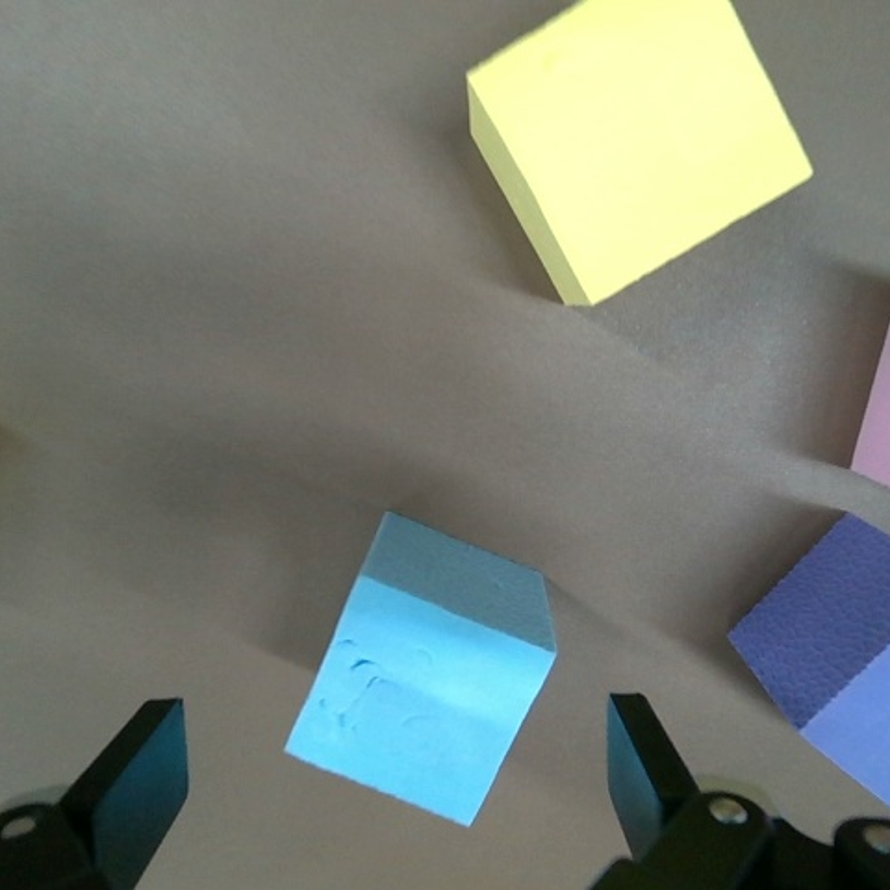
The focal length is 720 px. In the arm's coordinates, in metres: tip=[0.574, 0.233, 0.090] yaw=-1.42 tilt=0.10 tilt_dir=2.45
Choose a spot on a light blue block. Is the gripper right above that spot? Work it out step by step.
Light blue block: at (442, 649)
Spot straight below the gripper: (412, 641)
Offset right in the image: about 0.008 m
Offset up in the image: about -0.002 m
Image right, in the arm's axes = (cos(yaw), sin(yaw)) = (cos(-1.42), sin(-1.42)) = (0.150, -0.989)
Image up, in the arm's axes = (-sin(yaw), cos(yaw)) = (0.989, 0.150)
Move = offset right * image right + offset up * image up = 0.008 * (0.150, -0.989) + (-0.002) * (0.989, 0.150) = (-0.001, -0.008) m
Goal = tip + move = (0.574, 0.233) + (-0.001, -0.008) = (0.573, 0.225) m
Length of the move = sqrt((-0.001)^2 + (-0.008)^2) = 0.008 m
Lined up (within 0.02 m)? 0.008 < 0.02, so yes
